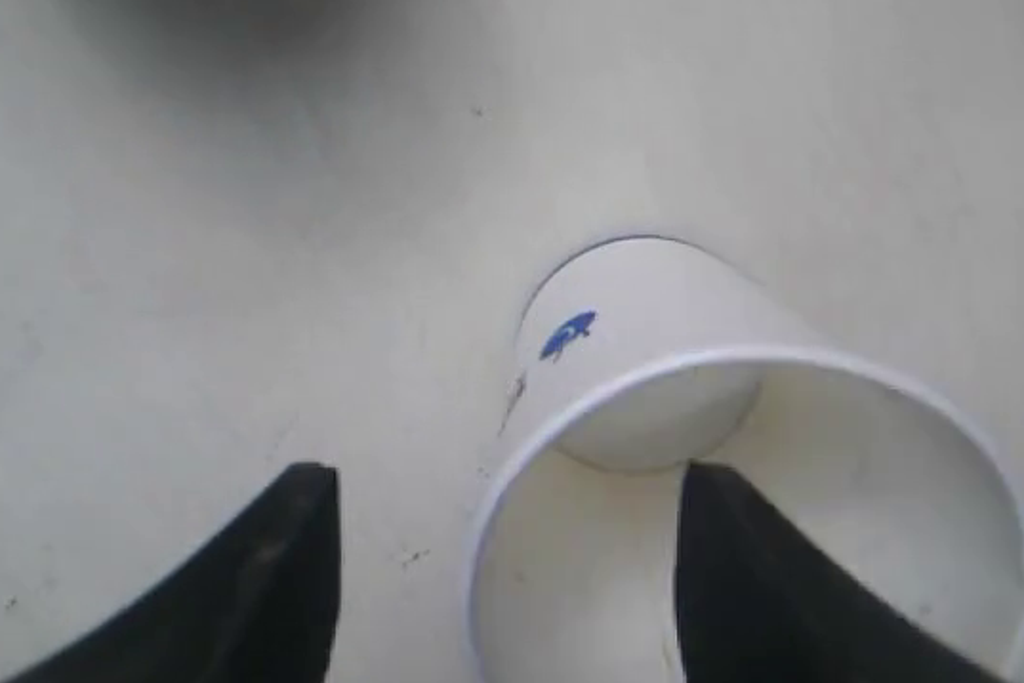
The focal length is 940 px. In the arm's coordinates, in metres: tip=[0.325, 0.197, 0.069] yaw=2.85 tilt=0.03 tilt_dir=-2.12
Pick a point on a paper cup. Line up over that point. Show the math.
Paper cup: pixel (668, 311)
Going straight down, the gripper lands at: (510, 311)
Error right in the picture ~ 0.022 m
Error up in the picture ~ 0.022 m
Picture right, in the arm's axes = (cos(yaw), sin(yaw)) = (cos(2.85), sin(2.85)) = (-0.958, 0.287)
Picture up, in the arm's axes = (-sin(yaw), cos(yaw)) = (-0.287, -0.958)
Move = error right * picture right + error up * picture up = 0.022 * (-0.958, 0.287) + 0.022 * (-0.287, -0.958) = (-0.027, -0.015) m
Goal = tip + move = (0.325, 0.197) + (-0.027, -0.015) = (0.298, 0.182) m
Distance to move = sqrt((-0.027)**2 + (-0.015)**2) = 0.031 m
Lined up before moving (within 0.02 m)? 0.031 >= 0.02, so no
